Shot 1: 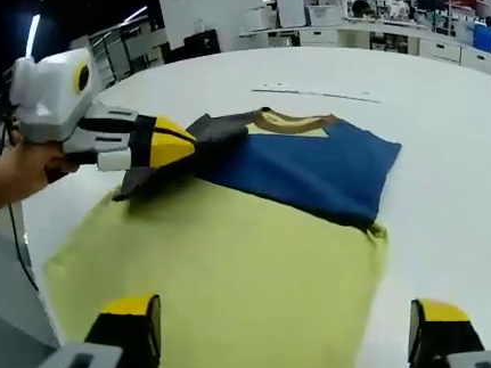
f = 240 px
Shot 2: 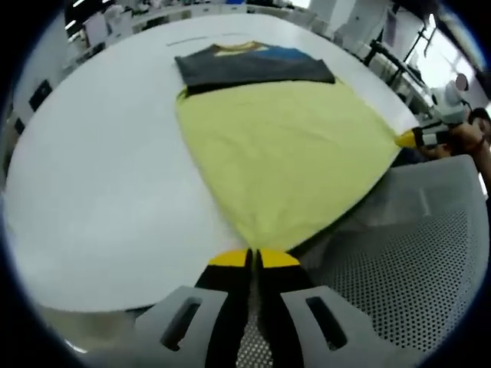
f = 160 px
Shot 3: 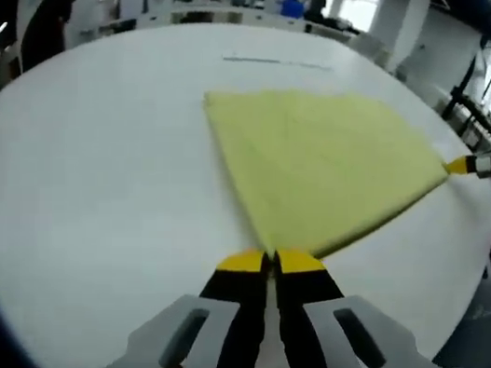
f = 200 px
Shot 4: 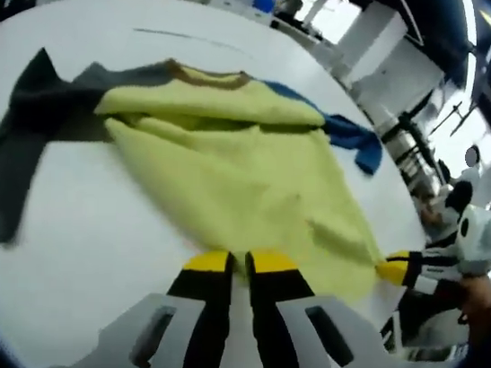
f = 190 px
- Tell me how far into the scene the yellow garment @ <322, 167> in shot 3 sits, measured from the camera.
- 173 millimetres
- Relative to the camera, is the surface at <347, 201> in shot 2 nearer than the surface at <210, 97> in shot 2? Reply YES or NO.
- YES
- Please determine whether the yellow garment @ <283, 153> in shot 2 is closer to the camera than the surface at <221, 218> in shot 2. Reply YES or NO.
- NO
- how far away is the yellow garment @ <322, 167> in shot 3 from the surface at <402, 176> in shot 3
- 111 millimetres
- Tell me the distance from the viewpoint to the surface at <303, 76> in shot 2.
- 263 millimetres
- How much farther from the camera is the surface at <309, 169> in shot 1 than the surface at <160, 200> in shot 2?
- 120 millimetres
